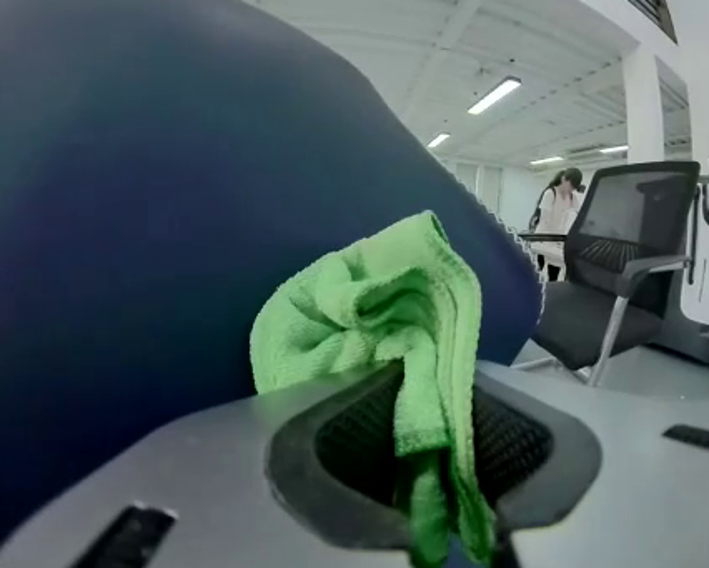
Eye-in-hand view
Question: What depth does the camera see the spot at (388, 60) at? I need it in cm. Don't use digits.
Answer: two hundred thirty-four centimetres

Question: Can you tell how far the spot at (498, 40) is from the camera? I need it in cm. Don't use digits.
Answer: one hundred fifty-three centimetres

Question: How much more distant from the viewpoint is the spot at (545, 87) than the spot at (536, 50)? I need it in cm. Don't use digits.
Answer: sixty-one centimetres

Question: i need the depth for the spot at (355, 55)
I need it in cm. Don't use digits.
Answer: two hundred thirty-three centimetres

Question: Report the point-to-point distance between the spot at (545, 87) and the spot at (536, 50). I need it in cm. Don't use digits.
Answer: ninety-two centimetres

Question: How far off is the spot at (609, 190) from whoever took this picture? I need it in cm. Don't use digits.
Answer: sixty-three centimetres

